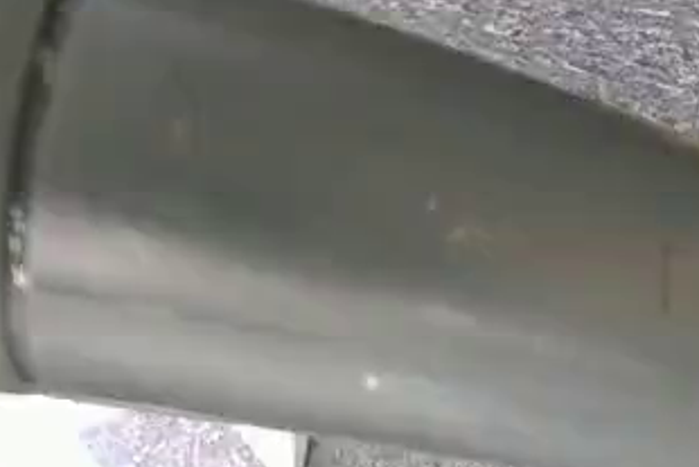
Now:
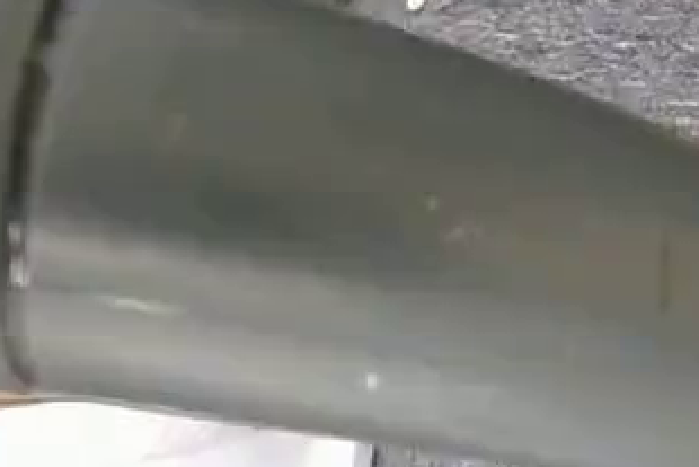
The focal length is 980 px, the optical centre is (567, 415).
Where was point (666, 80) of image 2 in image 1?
out of view
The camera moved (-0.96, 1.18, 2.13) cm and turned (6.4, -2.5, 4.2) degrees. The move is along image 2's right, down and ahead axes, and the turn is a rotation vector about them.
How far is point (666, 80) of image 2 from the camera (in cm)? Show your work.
Same point in image 1: out of view, so can't triangulate
Depth ≈ 81.9 cm
